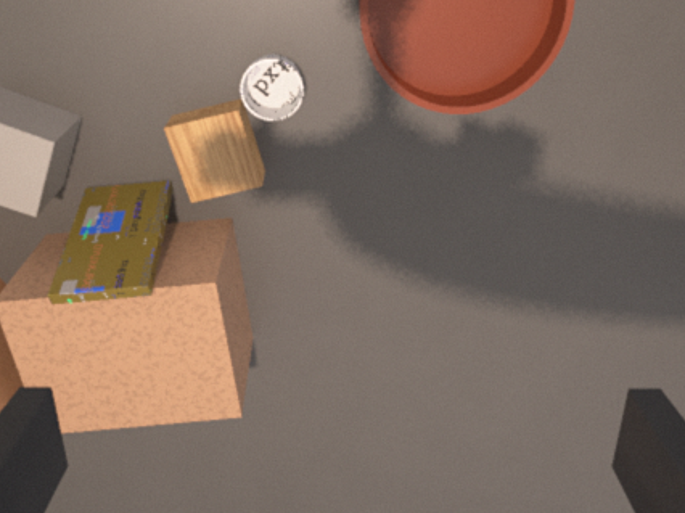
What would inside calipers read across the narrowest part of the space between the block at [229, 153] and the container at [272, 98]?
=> About 0.005 m
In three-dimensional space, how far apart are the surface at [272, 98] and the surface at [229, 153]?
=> About 0.046 m
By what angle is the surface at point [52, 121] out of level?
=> About 90°
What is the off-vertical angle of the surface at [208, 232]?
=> About 0°
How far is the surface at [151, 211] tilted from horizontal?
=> About 74°
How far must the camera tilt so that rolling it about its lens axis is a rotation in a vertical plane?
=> About 61°
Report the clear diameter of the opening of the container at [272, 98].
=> About 0.036 m
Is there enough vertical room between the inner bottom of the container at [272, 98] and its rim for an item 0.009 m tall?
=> Yes
